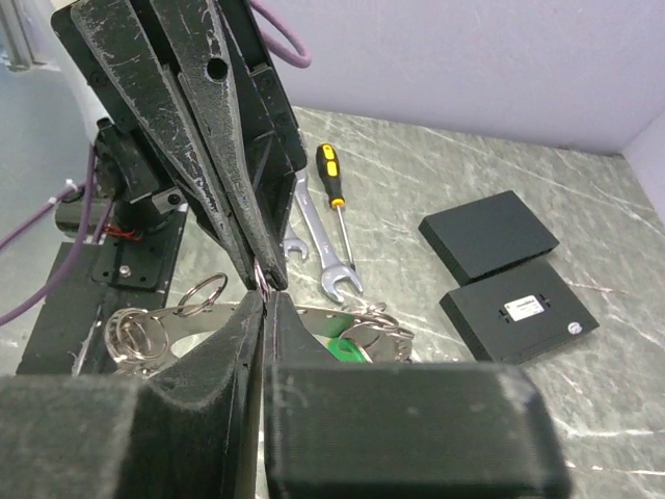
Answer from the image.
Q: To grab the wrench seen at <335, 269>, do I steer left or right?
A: Right
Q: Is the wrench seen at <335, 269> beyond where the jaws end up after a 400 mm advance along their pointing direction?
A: No
